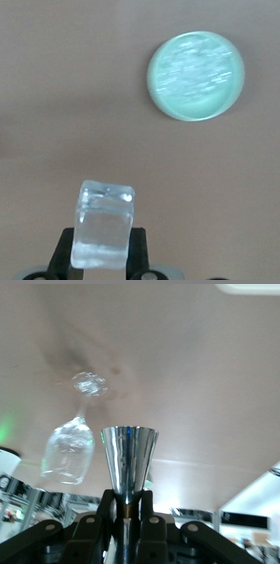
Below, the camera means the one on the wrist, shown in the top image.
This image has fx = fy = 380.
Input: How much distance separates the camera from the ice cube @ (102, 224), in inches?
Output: 5.6in
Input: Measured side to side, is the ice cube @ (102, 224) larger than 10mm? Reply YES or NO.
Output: YES
